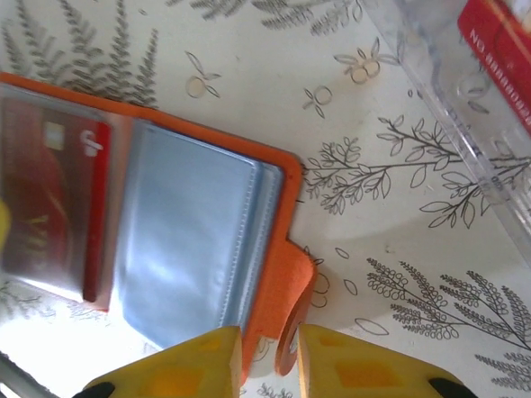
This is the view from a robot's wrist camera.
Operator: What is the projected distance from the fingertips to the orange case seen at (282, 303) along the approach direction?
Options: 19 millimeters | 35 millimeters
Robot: 35 millimeters
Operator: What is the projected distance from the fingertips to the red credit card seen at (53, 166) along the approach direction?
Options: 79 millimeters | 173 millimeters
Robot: 79 millimeters
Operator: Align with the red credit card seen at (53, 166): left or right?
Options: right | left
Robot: left
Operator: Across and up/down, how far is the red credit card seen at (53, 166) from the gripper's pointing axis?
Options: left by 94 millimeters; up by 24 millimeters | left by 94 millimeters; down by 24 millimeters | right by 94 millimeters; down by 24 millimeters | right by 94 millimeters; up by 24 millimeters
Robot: left by 94 millimeters; up by 24 millimeters
